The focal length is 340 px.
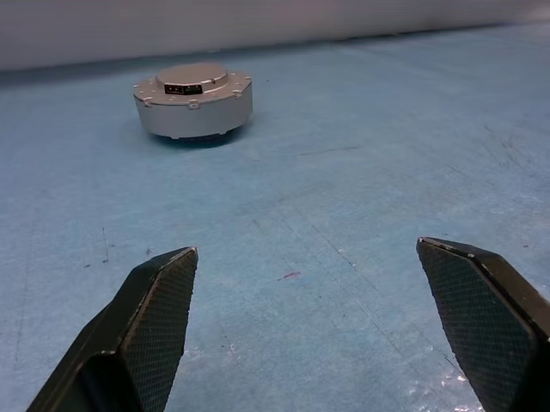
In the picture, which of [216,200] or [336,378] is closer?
[336,378]

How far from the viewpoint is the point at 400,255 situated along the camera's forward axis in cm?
16.9

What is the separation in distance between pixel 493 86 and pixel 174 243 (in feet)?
1.305

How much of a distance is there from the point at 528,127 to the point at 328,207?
0.221 m

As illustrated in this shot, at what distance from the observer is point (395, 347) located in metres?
0.130

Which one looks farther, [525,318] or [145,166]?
[145,166]

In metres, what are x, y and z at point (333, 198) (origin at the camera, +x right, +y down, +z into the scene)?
(0.036, -0.005, 0.208)

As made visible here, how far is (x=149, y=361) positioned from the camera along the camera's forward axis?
70 mm

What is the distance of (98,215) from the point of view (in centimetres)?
19.5

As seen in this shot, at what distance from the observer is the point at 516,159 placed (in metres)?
0.247

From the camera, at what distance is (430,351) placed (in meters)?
0.128

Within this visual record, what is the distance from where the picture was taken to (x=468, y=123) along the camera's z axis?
299mm

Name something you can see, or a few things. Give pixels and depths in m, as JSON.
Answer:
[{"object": "housing", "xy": [193, 102], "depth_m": 0.244}]

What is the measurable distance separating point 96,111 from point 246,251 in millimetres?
247

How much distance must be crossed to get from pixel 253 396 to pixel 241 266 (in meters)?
0.061

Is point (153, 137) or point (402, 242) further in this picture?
point (153, 137)

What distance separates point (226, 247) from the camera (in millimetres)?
174

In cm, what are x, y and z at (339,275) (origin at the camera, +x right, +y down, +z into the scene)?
(3.0, 3.2, 15.9)
